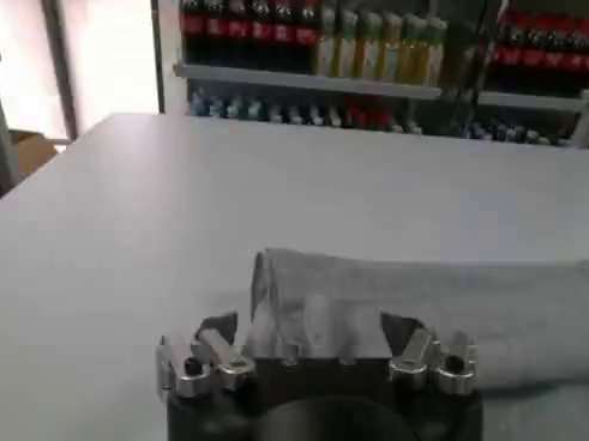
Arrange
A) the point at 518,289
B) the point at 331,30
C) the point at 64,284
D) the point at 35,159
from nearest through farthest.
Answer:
the point at 64,284
the point at 518,289
the point at 331,30
the point at 35,159

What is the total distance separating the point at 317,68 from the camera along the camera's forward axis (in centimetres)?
132.1

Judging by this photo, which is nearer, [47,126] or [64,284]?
[64,284]

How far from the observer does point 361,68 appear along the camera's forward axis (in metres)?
1.324

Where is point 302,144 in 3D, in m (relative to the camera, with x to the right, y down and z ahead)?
(0.012, -0.107, 0.561)

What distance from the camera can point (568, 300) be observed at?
0.980ft

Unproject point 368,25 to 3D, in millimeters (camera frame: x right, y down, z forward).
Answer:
(239, -627, 1281)

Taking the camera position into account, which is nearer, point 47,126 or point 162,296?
point 162,296

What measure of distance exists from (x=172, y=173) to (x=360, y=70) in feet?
3.449

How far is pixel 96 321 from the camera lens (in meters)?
0.247

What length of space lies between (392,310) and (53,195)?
0.329 m

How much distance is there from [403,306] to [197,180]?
0.263 metres

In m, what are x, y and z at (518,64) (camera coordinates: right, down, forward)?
(0.756, -0.527, 1.342)

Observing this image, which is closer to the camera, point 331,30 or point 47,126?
point 331,30

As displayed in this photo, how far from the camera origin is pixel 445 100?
1.347 meters

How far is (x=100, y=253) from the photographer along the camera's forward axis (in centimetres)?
30.8

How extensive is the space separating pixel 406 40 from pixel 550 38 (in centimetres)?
47.9

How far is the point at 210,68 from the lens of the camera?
4.179ft

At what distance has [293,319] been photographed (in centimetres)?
24.8

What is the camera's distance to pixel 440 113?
4.524 feet

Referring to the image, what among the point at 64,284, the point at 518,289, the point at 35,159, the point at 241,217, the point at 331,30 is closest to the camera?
the point at 64,284

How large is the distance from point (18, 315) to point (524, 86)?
159.5 cm

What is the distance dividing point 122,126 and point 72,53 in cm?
160.8
